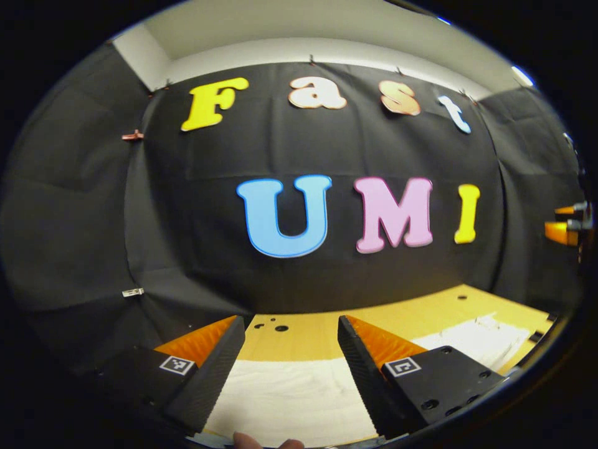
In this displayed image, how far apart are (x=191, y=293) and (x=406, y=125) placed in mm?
1299

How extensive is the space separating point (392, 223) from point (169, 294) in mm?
1018

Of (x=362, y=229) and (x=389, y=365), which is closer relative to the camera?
(x=389, y=365)

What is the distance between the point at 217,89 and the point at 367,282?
1.25 m

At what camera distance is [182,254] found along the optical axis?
761 millimetres

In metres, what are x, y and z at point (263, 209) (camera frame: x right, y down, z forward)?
(-0.133, -0.062, 0.733)

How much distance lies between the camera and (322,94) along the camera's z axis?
71.9 centimetres

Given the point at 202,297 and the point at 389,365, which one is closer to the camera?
the point at 389,365

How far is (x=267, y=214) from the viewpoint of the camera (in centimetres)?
73.3

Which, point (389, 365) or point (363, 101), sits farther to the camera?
point (363, 101)

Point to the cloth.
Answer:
(480, 340)

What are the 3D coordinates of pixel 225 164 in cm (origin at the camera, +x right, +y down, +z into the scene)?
(-29.1, -27.2, 72.8)

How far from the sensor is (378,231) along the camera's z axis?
731 millimetres

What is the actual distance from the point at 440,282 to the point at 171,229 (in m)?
1.28

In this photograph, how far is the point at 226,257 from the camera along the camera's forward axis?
29.93 inches

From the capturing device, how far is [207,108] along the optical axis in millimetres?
724

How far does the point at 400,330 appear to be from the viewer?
0.55 meters

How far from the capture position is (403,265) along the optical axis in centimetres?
74.7

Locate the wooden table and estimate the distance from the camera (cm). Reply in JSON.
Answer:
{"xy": [299, 330], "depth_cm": 70.1}
